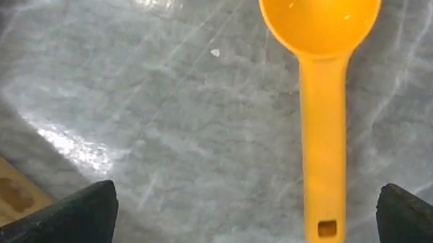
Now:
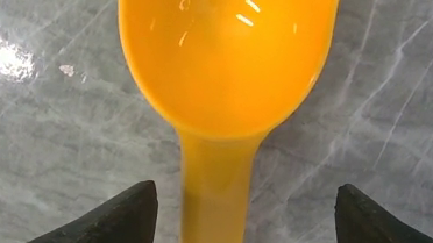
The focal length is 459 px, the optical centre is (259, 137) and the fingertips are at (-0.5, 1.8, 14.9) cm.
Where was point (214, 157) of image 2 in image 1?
[321, 71]
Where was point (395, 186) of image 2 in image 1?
out of view
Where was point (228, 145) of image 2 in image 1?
[328, 62]
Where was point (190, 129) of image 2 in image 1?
[303, 53]
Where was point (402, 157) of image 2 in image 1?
out of view
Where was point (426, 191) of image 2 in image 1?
out of view
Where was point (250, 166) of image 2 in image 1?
[344, 77]
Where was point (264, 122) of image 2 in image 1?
[348, 45]
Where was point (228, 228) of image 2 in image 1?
[335, 128]
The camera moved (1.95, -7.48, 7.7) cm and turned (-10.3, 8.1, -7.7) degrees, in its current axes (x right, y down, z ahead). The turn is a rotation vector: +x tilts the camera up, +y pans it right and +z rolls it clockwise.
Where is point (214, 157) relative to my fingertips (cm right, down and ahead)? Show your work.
In image 1: (321, 71)
Lens distortion: small
Corrected for the turn = (321, 71) rotated by (10.3, -8.1, 7.7) degrees = (271, -10)
Disparity in y = -10 − 157 = -167 px
Pixels from centre = -10 − 137 = -147 px
Depth = (focal length × move down − pixels from centre × move ahead) ÷ disparity = (459 × (-7.48) − (-147) × 7.7) ÷ (-167) = (-3433.32 − (-1131.9)) ÷ (-167) = -2301.42 ÷ (-167) = 13.8 cm
Right of the camera = (x − centre x) × depth ÷ focal length = (214 − 259) × 13.8 ÷ 459 = -1.4 cm
Down from the camera = (y − centre y) × depth ÷ focal length = (157 − 137) × 13.8 ÷ 459 = 0.6 cm
Offset = (right, down, depth) − fingertips = (-1.4, 0.6, 13.8) − (-0.5, 1.8, 14.9) = (-0.9, -1.2, -1.1) cm
Is that point where the fingertips would close? maybe
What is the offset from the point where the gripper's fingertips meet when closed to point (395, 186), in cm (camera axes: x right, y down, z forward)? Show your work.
In image 1: out of view, so can't triangulate
Depth by eye ≈ 19.3 cm
Right of the camera = (x − centre x) × depth ÷ focal length = (395 − 259) × 19.3 ÷ 459 = 5.7 cm
Down from the camera = (y − centre y) × depth ÷ focal length = (186 − 137) × 19.3 ÷ 459 = 2.1 cm
Offset = (right, down, depth) − fingertips = (5.7, 2.1, 19.3) − (-0.5, 1.8, 14.9) = (6.2, 0.3, 4.4) cm
Is that point where the fingertips would close? no
